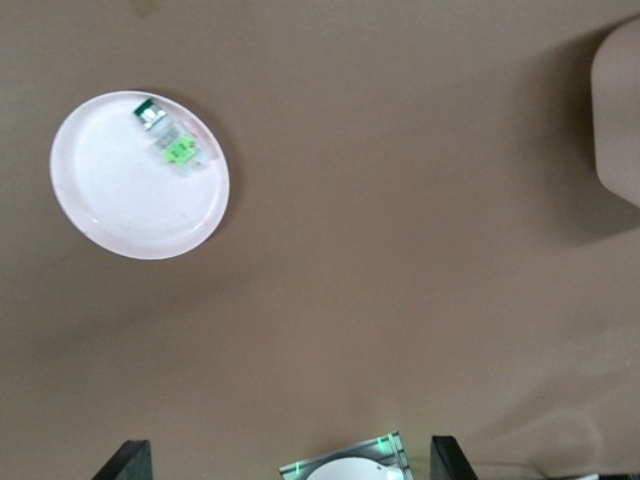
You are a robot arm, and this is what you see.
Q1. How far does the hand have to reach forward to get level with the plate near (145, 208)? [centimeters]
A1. Depth-wise, along the approach, the plate near (145, 208) lies in front of the fingers by 38.0 cm.

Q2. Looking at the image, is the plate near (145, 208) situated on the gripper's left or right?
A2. To bring the tool in line with the plate near (145, 208), nudge it left.

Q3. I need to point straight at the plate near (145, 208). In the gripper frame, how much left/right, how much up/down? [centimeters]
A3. Aligning the claw with the plate near (145, 208) in the tool frame takes 19.3 cm to the left and 9.8 cm up.

